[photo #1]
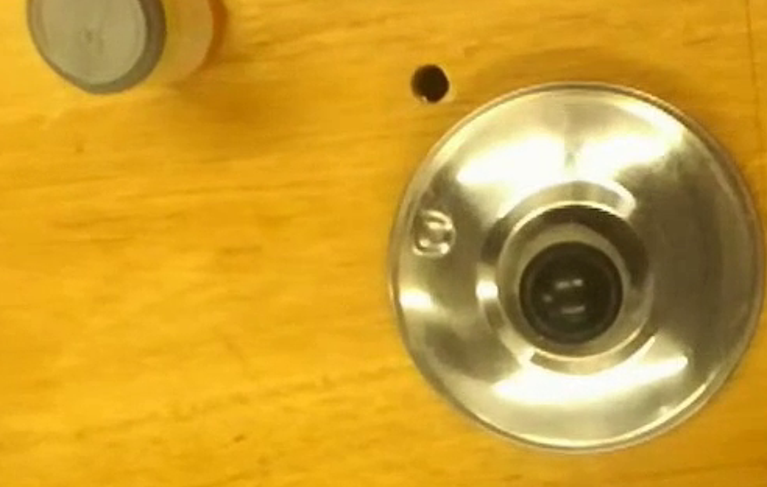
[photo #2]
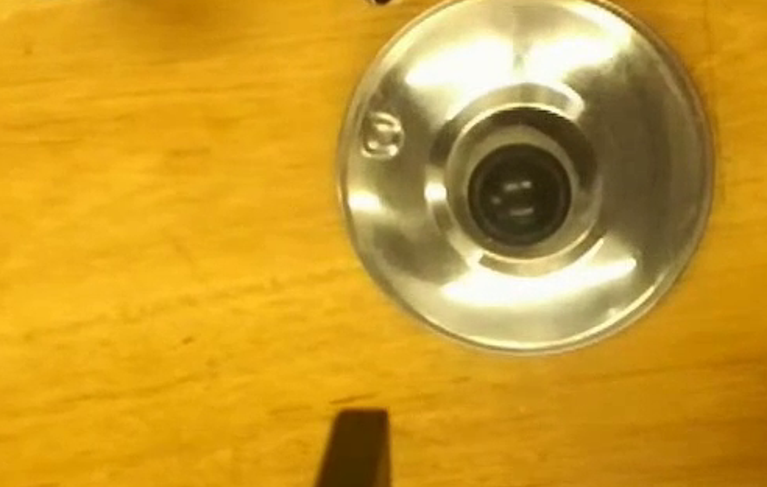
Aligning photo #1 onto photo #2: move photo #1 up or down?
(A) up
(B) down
(A)
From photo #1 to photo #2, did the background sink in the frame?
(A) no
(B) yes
(A)
